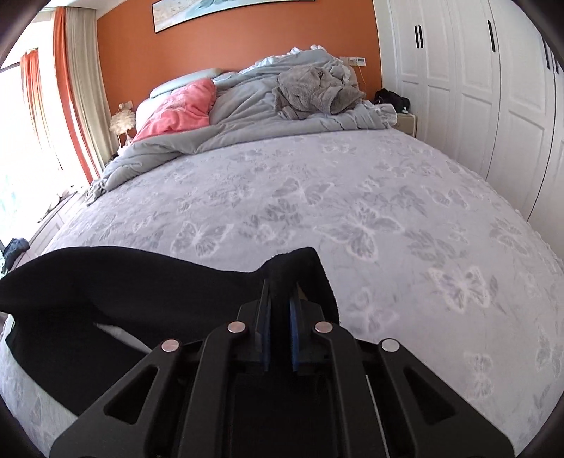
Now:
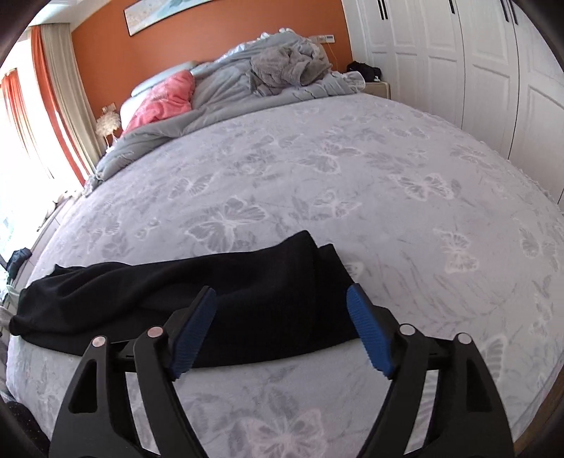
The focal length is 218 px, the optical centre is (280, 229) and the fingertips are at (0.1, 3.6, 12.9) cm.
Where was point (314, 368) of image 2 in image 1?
out of view
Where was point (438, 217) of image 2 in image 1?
[471, 336]
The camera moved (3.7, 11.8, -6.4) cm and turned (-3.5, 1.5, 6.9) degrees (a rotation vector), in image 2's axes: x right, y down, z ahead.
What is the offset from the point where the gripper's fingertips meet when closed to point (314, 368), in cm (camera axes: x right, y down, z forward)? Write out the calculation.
Same point in image 1: out of view, so can't triangulate
Depth ≈ 16.7 cm
Right of the camera ≈ 3.1 cm
Down from the camera ≈ 12.7 cm
Offset = (right, down, depth) − fingertips = (3.1, 12.7, 16.7) − (0.1, 3.6, 12.9) = (3.0, 9.1, 3.8) cm
Between the fingers? no
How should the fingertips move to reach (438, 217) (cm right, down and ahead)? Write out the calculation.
Same point in image 1: (471, 336)
Lens distortion: too large to triangulate
Depth ≈ 25.8 cm
Right of the camera ≈ 23.1 cm
Down from the camera ≈ -1.6 cm
Offset = (right, down, depth) − fingertips = (23.1, -1.6, 25.8) − (0.1, 3.6, 12.9) = (23.0, -5.2, 12.9) cm
Between the fingers? no
